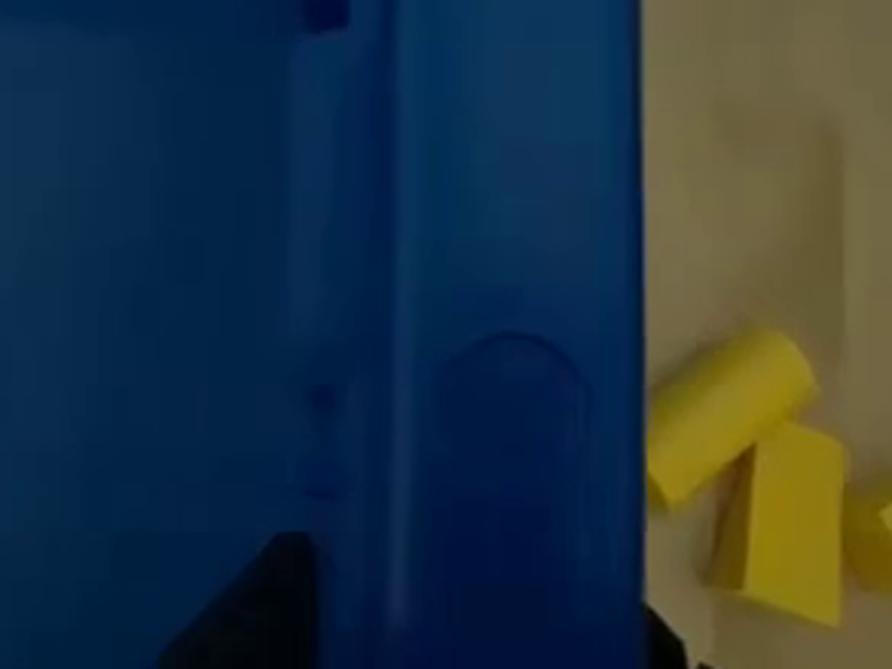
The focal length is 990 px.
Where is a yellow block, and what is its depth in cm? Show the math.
Location: (743, 386)
Endpoints: (682, 373), (743, 450)
Size in the image = sqrt((743 - 682)^2 + (450 - 373)^2) = 98 px
Actual size ≈ 3.0 cm
Distance from the camera = focal length * actual size / size in the image = 990 * 3.0 / 98 = 30.3 cm
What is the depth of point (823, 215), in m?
0.328
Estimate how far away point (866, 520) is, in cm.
29.9
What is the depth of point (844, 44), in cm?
33.4
